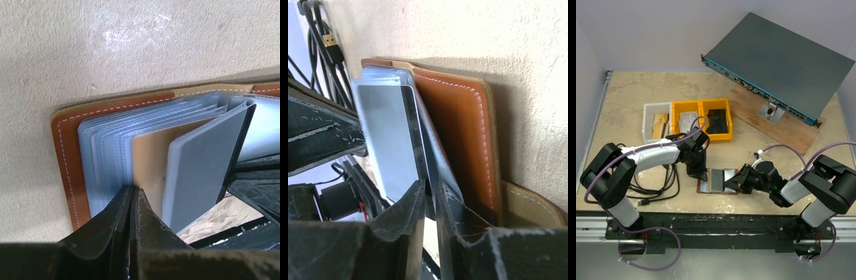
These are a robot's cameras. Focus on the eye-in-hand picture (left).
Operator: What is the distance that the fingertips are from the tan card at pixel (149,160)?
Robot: Approximately 2.2 centimetres.
